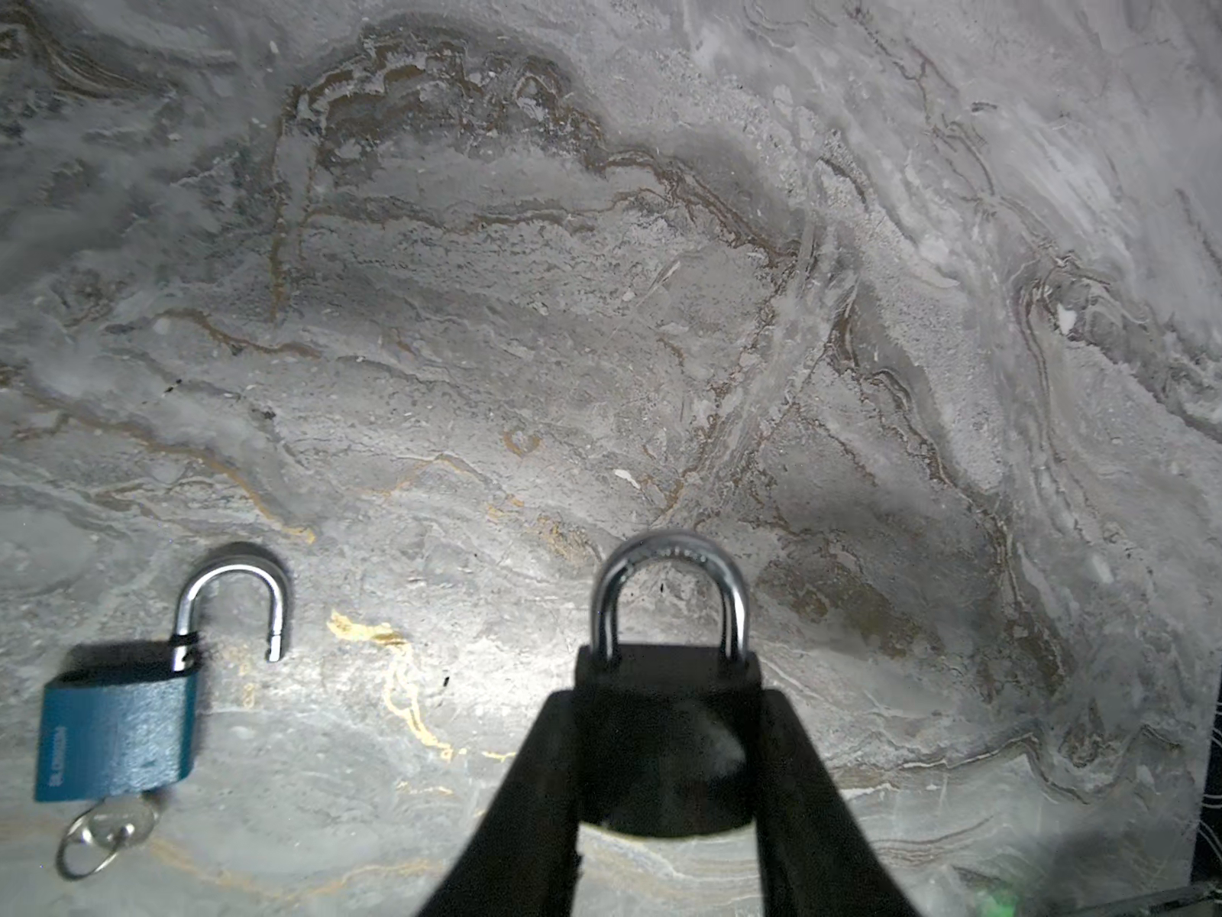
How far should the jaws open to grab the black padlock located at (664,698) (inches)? roughly 1.2 inches
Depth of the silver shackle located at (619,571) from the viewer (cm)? About 8.8 centimetres from the camera.
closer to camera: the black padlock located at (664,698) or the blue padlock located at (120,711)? I'd say the black padlock.
